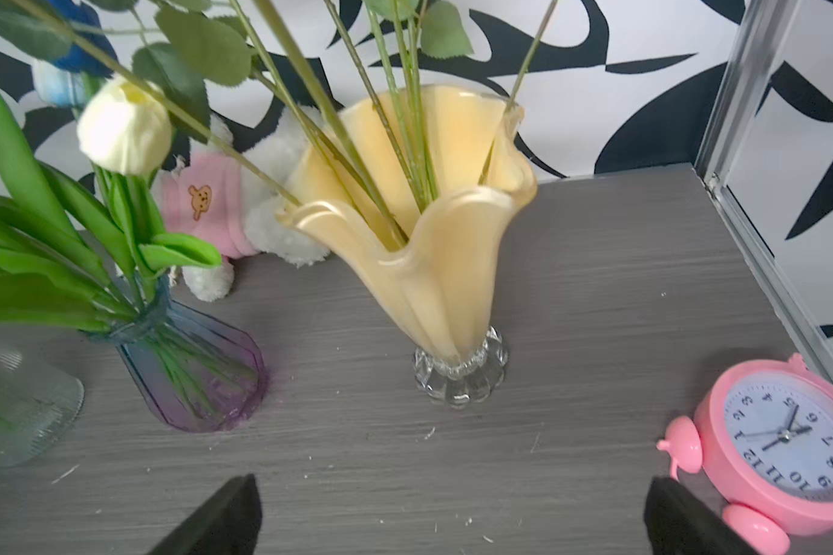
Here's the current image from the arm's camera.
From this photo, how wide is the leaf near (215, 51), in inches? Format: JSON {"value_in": 0.9}
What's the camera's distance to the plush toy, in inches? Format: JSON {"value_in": 18.9}
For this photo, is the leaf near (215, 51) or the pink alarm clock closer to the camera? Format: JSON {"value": "leaf"}
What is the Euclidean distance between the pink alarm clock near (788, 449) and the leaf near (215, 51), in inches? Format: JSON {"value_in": 16.3}
